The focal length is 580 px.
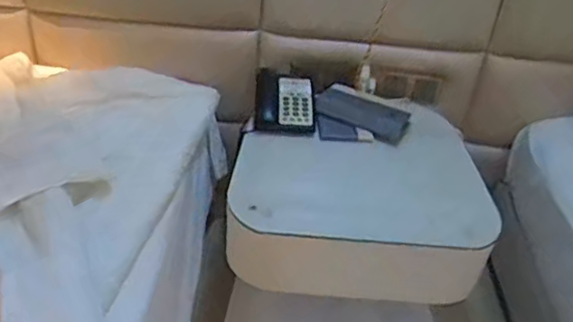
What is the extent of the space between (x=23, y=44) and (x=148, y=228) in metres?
0.709

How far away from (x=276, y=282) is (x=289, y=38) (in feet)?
2.049

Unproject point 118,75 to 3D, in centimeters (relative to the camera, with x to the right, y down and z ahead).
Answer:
(-36.5, -18.6, 126.4)

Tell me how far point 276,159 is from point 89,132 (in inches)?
16.93

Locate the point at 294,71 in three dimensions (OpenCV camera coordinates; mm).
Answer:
(20, -238, 1539)

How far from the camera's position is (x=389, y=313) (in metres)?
1.447

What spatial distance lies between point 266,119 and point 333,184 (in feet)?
0.730

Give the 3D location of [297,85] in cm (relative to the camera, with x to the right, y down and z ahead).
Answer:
(2.8, -18.6, 143.3)

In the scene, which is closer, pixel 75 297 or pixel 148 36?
pixel 75 297

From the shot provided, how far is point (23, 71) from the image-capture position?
52.47 inches

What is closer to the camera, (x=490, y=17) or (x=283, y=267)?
(x=283, y=267)

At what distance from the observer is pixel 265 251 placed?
1.479 meters

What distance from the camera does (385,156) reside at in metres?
1.363

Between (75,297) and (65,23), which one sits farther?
(65,23)

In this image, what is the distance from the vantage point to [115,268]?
1.046 m

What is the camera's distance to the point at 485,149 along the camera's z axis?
1.650 meters

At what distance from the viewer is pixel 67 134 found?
46.68 inches

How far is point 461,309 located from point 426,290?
109 millimetres

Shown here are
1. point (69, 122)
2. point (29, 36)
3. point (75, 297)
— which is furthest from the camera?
point (29, 36)

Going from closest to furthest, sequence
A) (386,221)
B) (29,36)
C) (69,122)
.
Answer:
(69,122)
(386,221)
(29,36)

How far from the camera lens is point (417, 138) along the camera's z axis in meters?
1.368

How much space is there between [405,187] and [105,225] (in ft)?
2.209

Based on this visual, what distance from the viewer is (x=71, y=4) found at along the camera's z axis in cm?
151.3
